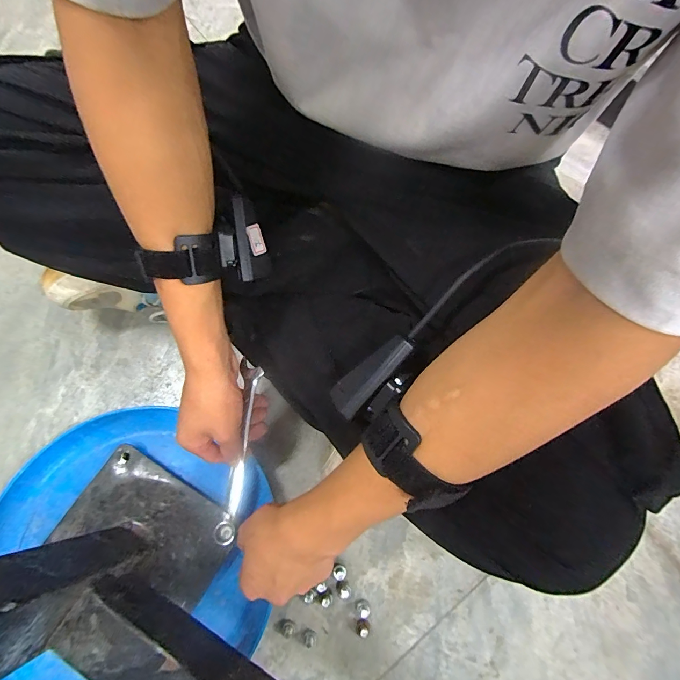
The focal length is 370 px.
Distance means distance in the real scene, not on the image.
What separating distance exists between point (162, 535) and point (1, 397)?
0.873 ft

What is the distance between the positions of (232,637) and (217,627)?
18 millimetres

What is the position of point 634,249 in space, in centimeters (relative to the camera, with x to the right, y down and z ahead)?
(11.2, -3.5, 14.0)

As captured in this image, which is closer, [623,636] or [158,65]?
[158,65]

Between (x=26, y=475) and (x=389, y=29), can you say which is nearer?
(x=389, y=29)

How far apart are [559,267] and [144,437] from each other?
431 mm

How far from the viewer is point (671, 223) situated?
0.424 ft

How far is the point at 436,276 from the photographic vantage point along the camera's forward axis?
278 millimetres

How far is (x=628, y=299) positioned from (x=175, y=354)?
17.58 inches

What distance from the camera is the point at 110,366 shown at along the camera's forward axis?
1.462 ft

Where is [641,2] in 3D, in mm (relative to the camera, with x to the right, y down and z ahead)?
(106, -119, 129)

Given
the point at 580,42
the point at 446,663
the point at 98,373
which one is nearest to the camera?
the point at 580,42

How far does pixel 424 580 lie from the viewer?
38.3 centimetres

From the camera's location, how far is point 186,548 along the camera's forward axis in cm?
35.5

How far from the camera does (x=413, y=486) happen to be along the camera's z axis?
0.663 ft

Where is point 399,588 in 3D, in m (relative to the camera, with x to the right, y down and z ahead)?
(0.062, 0.259, 0.381)

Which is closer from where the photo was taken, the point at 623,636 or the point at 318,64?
the point at 318,64

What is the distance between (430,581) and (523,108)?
0.421 meters

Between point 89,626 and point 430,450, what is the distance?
0.267 metres

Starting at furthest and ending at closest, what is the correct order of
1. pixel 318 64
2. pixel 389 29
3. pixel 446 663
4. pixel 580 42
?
pixel 446 663 > pixel 318 64 > pixel 389 29 > pixel 580 42

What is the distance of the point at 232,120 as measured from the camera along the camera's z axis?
359 millimetres

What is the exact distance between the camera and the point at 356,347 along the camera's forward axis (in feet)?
0.943

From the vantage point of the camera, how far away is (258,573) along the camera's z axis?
0.281 m
